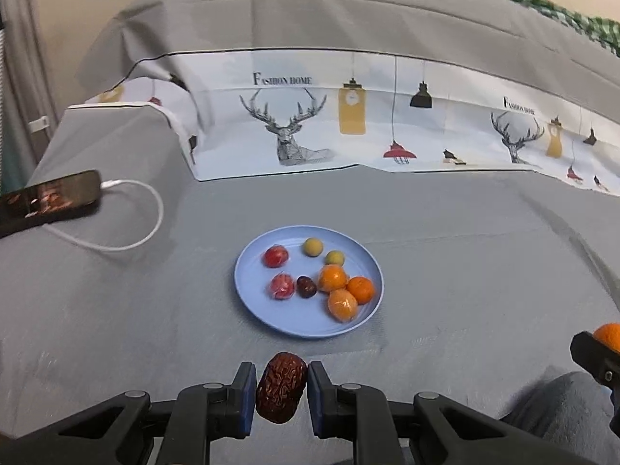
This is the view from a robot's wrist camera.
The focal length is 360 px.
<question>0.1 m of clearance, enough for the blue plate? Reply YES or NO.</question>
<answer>NO</answer>
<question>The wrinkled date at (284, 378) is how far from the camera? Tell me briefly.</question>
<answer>0.141 m.</answer>
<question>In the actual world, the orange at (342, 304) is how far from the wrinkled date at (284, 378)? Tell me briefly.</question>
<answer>approx 0.306 m</answer>
